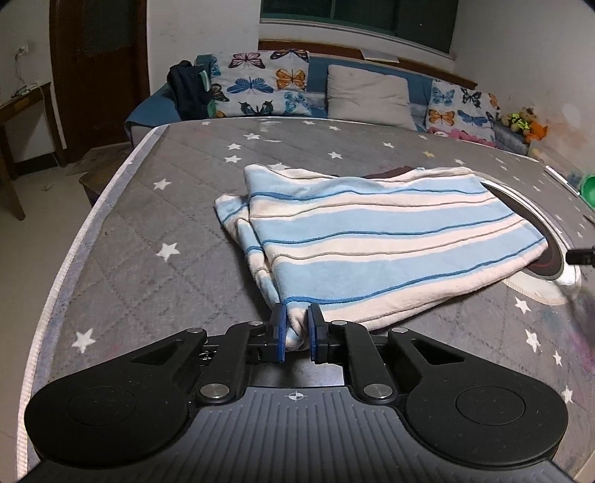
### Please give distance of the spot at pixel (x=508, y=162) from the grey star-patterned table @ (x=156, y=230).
Around 0.731 m.

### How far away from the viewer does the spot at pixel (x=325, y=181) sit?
Around 0.278 m.

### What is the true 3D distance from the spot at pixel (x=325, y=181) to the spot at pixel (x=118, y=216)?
Around 0.226 m.

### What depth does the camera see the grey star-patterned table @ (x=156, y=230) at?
Around 0.242 m.

